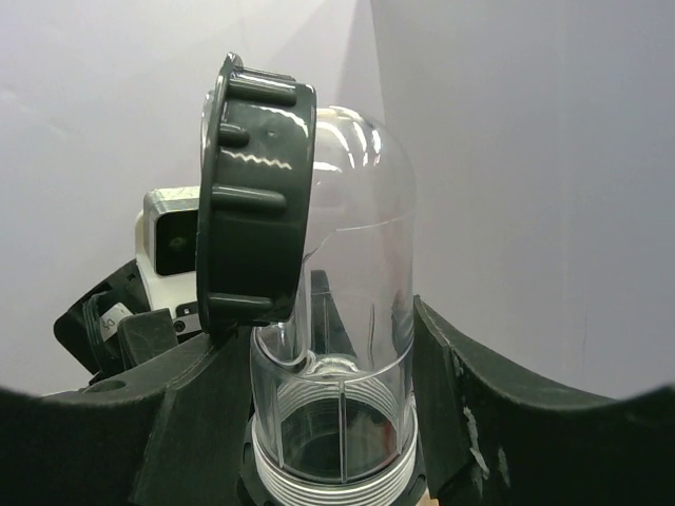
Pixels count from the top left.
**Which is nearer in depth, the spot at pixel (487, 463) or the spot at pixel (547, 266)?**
The spot at pixel (487, 463) is closer.

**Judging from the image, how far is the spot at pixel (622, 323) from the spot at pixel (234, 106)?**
71.5 centimeters or so.

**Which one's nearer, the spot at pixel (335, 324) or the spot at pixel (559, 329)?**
The spot at pixel (335, 324) is nearer the lens.

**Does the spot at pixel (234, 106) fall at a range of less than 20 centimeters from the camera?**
yes

